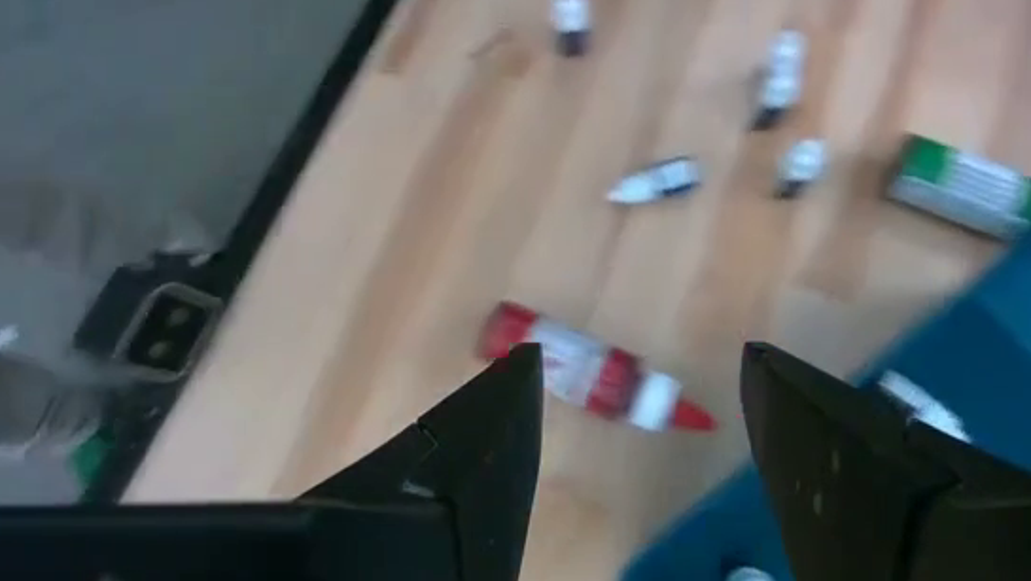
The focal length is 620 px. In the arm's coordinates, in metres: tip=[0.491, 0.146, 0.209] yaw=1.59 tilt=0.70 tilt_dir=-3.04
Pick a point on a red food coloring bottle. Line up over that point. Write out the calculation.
Red food coloring bottle: pixel (594, 379)
Where the gripper would land: (647, 450)
Gap right in the image ≈ -0.024 m
Gap up in the image ≈ 0.029 m
Image right, in the arm's axes = (cos(yaw), sin(yaw)) = (cos(1.59), sin(1.59)) = (-0.019, 1.000)
Image up, in the arm's axes = (-sin(yaw), cos(yaw)) = (-1.000, -0.019)
Move = gap right × image right + gap up × image up = -0.024 × (-0.019, 1.000) + 0.029 × (-1.000, -0.019) = (-0.029, -0.025) m
Target = tip + move = (0.491, 0.146) + (-0.029, -0.025) = (0.462, 0.121) m
Distance to move = √((-0.029)² + (-0.025)²) = 0.038 m
Lined up to begin with (within 0.02 m)? 0.038 ≥ 0.02, so no
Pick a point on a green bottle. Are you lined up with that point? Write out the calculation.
Green bottle: pixel (988, 190)
Where the gripper would land: (647, 450)
Gap right in the image ≈ 0.176 m
Gap up in the image ≈ 0.127 m
Image right, in the arm's axes = (cos(yaw), sin(yaw)) = (cos(1.59), sin(1.59)) = (-0.019, 1.000)
Image up, in the arm's axes = (-sin(yaw), cos(yaw)) = (-1.000, -0.019)
Move = gap right × image right + gap up × image up = 0.176 × (-0.019, 1.000) + 0.127 × (-1.000, -0.019) = (-0.130, 0.174) m
Target = tip + move = (0.491, 0.146) + (-0.130, 0.174) = (0.361, 0.320) m
Distance to move = √((-0.130)² + 0.174²) = 0.217 m
Lined up (within 0.02 m)? 0.217 ≥ 0.02, so no
